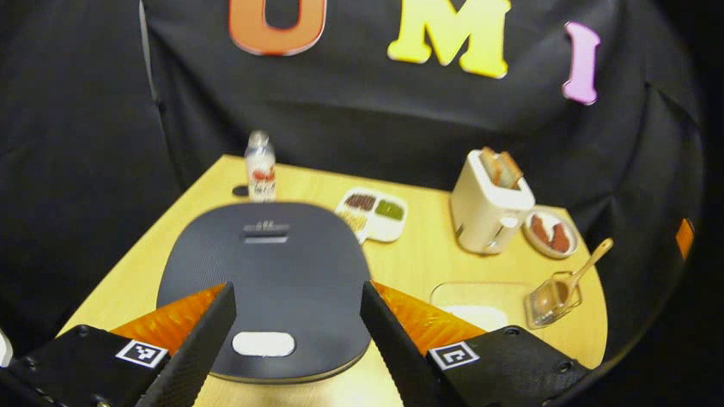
Operator: Tell me the distance from the viewpoint to point (124, 151). Measure in m. Answer in JSON.
Robot: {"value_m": 0.542}
Operator: Please tell me the depth of the white toaster as seen from the camera. Measure in m. Answer in JSON.
Robot: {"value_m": 0.453}
Operator: Give the pixel coordinates of the bottle. Answer in JSON.
Robot: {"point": [259, 167]}
Operator: What distance is the divided dish from the camera at? Measure in m. Answer in JSON.
Robot: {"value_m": 0.578}
Operator: Judging from the image, how far is point (121, 283) from point (116, 97)? Measure in m. Answer in JSON.
Robot: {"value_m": 0.556}
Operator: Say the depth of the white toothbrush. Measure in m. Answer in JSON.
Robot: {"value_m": null}
